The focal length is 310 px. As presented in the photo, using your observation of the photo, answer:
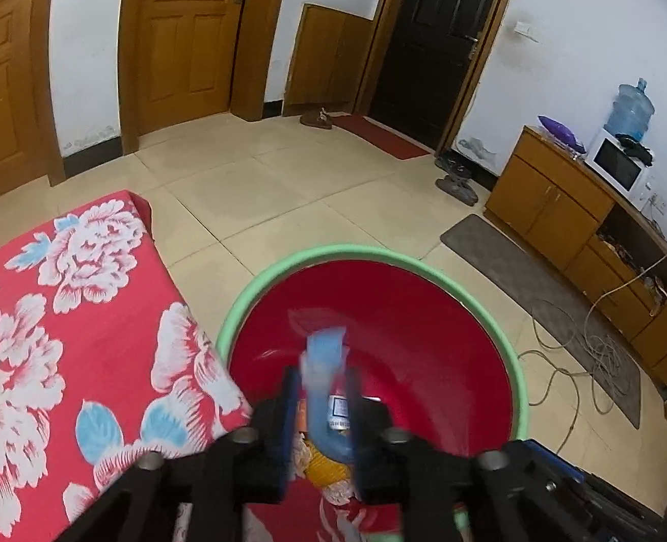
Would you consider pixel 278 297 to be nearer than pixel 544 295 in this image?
Yes

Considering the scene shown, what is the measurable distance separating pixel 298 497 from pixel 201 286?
0.874 m

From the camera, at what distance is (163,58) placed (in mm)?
1339

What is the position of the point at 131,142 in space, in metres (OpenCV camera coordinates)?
(-1.097, -0.736, 1.359)

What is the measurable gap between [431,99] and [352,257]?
240.2cm

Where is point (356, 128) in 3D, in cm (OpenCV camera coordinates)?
(18.2, -109.8, 222.7)

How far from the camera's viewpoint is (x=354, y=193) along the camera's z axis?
4.837 ft

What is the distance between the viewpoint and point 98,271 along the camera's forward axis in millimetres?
195

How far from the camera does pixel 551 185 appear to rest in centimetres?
124.4

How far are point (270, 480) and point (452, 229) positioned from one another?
1523 mm

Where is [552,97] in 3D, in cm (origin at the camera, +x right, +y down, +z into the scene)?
(137.6, -112.8, 138.6)

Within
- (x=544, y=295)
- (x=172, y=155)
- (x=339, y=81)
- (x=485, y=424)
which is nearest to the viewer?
(x=485, y=424)

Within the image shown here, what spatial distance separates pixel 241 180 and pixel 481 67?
5.753 feet

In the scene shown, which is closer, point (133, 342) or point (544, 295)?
point (133, 342)

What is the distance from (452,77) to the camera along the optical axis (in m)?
1.914

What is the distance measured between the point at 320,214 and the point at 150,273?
110.5cm

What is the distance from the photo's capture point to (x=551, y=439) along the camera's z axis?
0.744 meters

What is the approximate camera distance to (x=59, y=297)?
0.170m

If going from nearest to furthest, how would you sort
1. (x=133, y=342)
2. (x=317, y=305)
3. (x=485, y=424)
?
(x=133, y=342), (x=485, y=424), (x=317, y=305)

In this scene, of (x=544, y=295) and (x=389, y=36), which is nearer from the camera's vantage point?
(x=544, y=295)

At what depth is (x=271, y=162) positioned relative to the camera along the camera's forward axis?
5.058 feet

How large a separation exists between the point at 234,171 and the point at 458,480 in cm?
153.7

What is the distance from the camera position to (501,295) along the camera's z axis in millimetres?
1182
